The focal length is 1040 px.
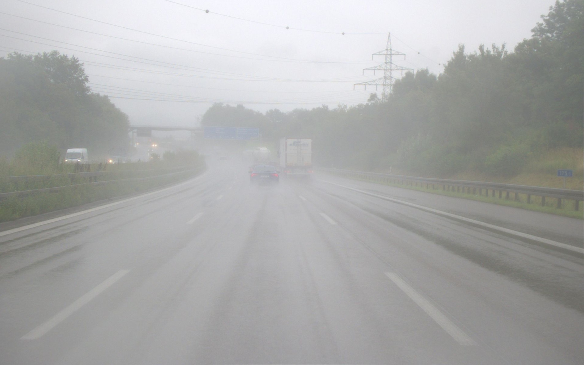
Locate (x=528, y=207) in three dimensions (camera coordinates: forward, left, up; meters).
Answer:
(37.07, -8.49, -1.03)

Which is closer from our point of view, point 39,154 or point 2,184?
point 2,184

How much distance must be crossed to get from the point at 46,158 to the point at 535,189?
1878cm

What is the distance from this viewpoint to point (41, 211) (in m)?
29.2

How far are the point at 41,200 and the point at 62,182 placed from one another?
15.6ft

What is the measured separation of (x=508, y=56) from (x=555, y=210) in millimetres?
44856

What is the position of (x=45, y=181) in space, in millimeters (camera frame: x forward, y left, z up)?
(31877, 7478, -83)

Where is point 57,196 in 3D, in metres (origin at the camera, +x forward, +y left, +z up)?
(31.44, 7.03, -0.54)

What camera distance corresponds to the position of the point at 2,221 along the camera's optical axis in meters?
24.9

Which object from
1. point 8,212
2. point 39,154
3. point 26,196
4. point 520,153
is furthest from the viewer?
point 520,153

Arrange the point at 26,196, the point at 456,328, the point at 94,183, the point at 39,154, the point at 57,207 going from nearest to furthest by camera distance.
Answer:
1. the point at 456,328
2. the point at 26,196
3. the point at 57,207
4. the point at 94,183
5. the point at 39,154

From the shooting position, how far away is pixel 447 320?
33.8 ft

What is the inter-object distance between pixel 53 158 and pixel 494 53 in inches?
1712

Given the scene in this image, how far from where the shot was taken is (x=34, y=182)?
99.2ft

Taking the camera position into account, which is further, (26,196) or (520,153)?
(520,153)

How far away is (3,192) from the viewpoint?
26.8 meters

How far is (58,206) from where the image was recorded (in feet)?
104

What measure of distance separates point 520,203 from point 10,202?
62.8 ft

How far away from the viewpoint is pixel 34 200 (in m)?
29.0

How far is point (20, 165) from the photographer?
1314 inches

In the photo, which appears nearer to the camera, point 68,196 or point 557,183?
point 68,196

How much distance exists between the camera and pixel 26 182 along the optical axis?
29.3 metres

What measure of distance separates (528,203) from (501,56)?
1595 inches
